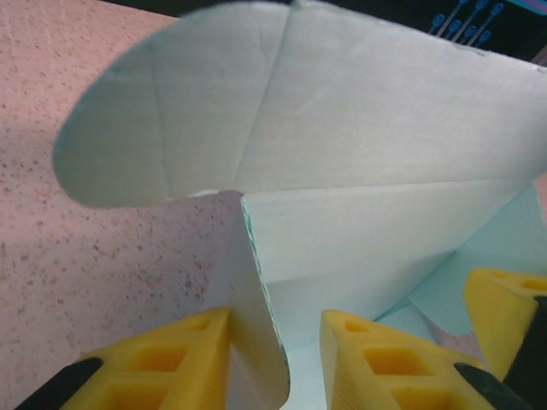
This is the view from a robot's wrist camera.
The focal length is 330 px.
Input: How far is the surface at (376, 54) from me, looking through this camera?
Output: 2.8in
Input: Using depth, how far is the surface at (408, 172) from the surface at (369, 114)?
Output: 1.5in
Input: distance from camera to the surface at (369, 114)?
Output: 3.2in
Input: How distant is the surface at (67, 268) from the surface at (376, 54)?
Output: 7.8in
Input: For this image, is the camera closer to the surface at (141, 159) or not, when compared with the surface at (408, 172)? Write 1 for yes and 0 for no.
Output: 1
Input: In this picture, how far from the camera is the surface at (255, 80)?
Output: 2.5in
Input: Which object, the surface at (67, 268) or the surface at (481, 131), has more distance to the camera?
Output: the surface at (67, 268)
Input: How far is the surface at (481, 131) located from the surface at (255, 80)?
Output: 3.4in
